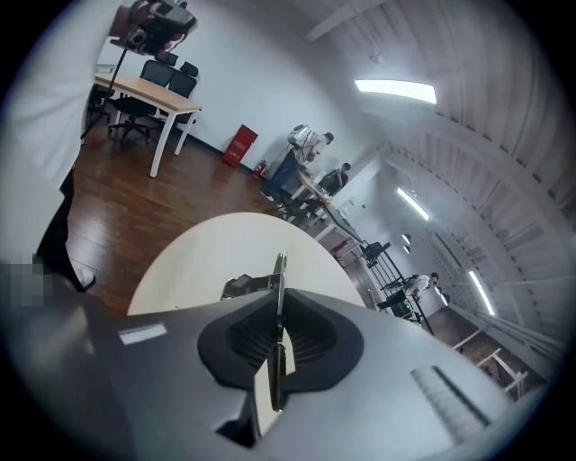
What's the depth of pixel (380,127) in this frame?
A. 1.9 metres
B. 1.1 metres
A

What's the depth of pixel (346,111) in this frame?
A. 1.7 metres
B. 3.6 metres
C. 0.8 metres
A

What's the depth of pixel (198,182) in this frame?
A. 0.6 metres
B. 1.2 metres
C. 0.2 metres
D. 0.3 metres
B

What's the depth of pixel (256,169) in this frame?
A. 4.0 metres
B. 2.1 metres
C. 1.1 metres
B

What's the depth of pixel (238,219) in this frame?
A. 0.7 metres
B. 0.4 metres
B

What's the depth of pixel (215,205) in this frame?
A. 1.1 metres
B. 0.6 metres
A

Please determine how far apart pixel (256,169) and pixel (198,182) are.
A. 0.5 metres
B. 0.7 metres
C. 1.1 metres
C

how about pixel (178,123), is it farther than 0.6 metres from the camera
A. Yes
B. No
A

